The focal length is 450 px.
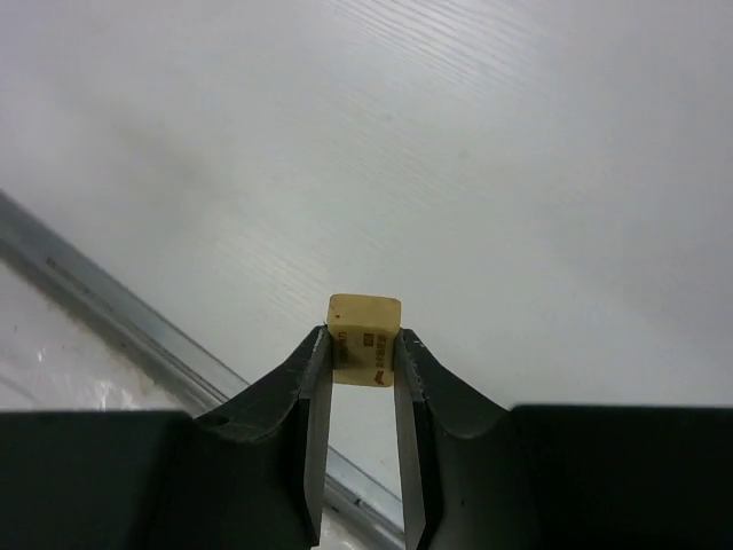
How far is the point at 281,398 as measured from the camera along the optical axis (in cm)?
8.5

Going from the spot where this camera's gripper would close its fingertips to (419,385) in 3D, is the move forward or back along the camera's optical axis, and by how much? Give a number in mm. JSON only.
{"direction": "back", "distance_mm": 57}

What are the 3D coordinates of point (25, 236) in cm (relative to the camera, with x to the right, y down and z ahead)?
(-28.6, -3.1, 37.8)

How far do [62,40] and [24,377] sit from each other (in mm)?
288

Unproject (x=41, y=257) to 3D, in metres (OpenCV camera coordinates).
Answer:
(-0.271, -0.013, 0.377)

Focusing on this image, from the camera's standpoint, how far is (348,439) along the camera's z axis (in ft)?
1.05

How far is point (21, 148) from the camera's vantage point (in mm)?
366

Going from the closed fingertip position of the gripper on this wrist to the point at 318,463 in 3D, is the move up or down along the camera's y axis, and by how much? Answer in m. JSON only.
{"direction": "down", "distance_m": 0.024}

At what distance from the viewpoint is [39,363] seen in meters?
0.39

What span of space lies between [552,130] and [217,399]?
0.30 m

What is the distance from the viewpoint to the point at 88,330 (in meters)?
0.37

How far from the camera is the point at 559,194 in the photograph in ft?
0.86

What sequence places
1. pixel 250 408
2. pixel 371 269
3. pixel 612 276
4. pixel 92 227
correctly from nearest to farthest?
pixel 250 408 → pixel 612 276 → pixel 371 269 → pixel 92 227

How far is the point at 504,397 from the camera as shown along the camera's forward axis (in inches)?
11.28

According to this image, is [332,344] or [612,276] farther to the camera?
[612,276]

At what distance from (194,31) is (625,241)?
0.31 m

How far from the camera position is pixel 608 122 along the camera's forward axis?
0.25 meters

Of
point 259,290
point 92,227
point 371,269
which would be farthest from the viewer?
point 92,227

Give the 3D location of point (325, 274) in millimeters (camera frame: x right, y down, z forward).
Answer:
(-25, 1, 309)

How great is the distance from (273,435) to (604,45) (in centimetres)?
27.7

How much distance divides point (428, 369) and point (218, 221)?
260 millimetres

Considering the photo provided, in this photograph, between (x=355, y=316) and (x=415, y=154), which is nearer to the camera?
(x=355, y=316)

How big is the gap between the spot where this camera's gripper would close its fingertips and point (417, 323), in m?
0.15

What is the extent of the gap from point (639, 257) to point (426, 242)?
0.12 meters

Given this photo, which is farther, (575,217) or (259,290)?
(259,290)

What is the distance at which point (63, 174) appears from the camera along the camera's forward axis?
0.36 metres

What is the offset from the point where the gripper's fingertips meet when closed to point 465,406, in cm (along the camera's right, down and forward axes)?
(1.8, 0.3, -6.9)
